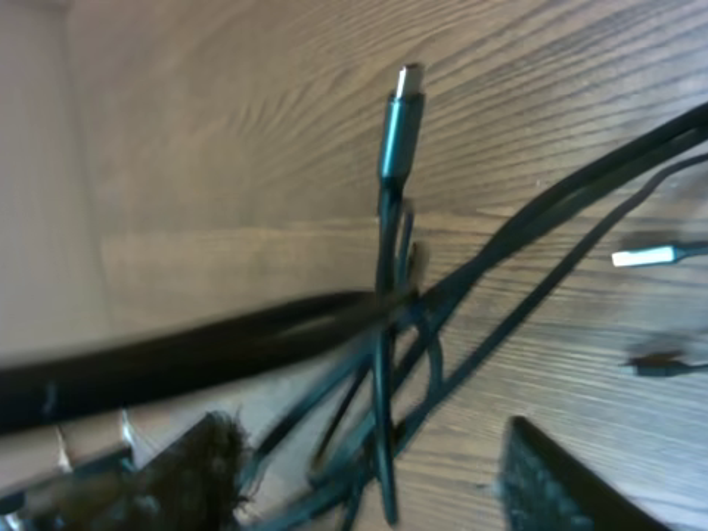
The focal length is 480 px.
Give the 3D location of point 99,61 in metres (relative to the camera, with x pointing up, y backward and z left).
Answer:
(0.311, -0.740, 0.385)

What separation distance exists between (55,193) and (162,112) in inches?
13.67

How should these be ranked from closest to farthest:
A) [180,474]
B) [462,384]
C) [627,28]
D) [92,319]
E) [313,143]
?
[180,474] → [627,28] → [462,384] → [313,143] → [92,319]

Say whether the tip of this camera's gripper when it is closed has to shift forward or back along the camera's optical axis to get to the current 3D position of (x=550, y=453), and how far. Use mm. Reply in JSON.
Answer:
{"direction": "back", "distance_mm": 20}

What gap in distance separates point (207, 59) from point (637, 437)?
52.4cm

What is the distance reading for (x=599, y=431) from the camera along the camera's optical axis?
0.279 metres

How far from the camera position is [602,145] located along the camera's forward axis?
0.254m

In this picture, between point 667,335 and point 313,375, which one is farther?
point 313,375

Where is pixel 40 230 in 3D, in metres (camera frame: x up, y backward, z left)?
(0.058, -0.817, 0.520)

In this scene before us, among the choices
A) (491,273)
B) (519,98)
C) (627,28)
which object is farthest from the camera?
(491,273)

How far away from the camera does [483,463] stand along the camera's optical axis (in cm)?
34.4

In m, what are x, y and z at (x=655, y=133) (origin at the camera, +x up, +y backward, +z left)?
(0.067, -0.235, -0.154)

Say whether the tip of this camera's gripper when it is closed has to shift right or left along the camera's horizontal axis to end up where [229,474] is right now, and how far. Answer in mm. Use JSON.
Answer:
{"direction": "left", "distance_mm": 26}

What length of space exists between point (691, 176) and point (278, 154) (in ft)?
1.114

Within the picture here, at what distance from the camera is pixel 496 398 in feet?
1.073

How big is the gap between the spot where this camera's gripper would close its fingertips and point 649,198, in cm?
22.2

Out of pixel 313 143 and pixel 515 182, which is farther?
pixel 313 143

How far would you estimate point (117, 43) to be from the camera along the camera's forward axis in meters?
0.685

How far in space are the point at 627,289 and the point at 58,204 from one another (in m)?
0.880

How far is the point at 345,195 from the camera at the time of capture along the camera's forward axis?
0.402 metres

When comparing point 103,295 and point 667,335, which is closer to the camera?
point 667,335

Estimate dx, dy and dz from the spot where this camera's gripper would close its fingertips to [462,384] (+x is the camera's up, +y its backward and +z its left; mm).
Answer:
(-52, -251, -75)

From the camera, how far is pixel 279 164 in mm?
461

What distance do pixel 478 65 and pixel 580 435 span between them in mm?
240

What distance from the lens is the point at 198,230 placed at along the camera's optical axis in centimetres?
59.4

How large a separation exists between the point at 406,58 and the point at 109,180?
61.7 centimetres

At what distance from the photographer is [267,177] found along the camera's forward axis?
18.80 inches
